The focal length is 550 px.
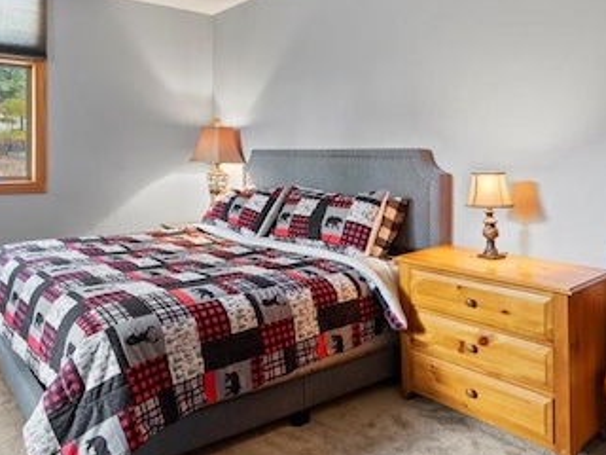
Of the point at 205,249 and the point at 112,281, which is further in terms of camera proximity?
the point at 205,249

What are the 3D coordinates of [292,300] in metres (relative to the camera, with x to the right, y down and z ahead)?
(-0.05, 0.31, 2.42)

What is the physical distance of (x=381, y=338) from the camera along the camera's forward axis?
9.17 feet

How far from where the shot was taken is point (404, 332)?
2769 millimetres

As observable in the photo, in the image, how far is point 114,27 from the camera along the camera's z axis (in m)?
4.37

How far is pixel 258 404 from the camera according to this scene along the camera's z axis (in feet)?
7.68

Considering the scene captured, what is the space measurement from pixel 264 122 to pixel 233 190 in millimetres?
641

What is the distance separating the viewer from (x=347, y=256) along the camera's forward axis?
2.98 m

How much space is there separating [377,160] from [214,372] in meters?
1.79

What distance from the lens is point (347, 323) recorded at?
2.61 metres

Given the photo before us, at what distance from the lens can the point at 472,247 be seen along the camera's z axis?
10.0ft

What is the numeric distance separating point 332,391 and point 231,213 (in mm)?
1589

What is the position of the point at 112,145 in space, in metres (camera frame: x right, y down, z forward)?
(-1.62, -0.70, 4.48)

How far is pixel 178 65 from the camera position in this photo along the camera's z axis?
4.79 m

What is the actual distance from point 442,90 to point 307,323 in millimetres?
1576

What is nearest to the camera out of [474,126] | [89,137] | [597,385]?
[597,385]

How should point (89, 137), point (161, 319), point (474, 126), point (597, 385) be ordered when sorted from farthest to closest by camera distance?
point (89, 137) → point (474, 126) → point (597, 385) → point (161, 319)

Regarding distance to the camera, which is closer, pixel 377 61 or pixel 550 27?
pixel 550 27

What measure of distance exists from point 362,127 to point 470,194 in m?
1.14

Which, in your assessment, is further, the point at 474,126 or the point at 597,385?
the point at 474,126

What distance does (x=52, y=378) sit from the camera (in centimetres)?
201

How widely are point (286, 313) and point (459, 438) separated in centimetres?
89

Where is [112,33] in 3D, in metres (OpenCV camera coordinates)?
(-1.61, -1.64, 4.36)
